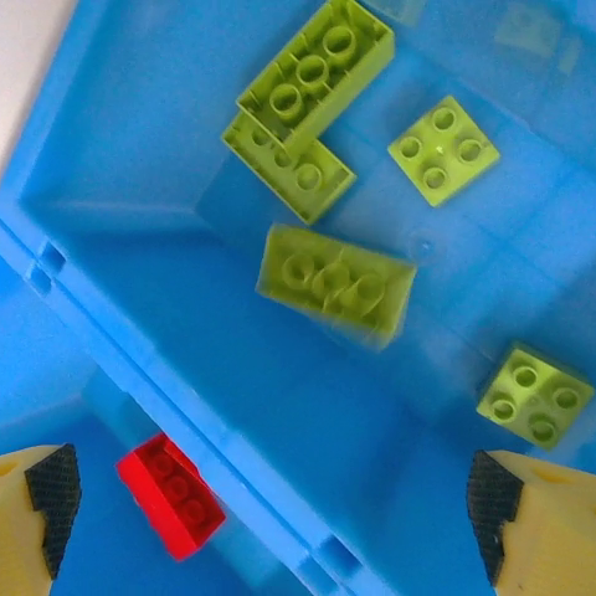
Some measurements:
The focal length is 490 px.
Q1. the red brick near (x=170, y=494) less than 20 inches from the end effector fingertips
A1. Yes.

